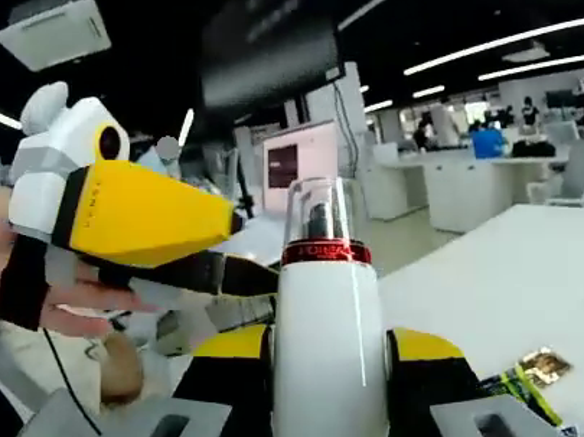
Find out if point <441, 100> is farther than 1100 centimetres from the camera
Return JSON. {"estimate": false}
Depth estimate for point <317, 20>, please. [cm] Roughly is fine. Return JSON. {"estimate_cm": 48}
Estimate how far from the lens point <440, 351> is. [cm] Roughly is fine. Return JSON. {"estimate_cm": 8}
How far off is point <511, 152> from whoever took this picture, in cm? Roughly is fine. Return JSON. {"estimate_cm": 210}
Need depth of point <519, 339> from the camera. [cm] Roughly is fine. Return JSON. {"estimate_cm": 33}
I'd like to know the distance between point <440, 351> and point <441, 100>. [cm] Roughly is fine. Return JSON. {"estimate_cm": 595}
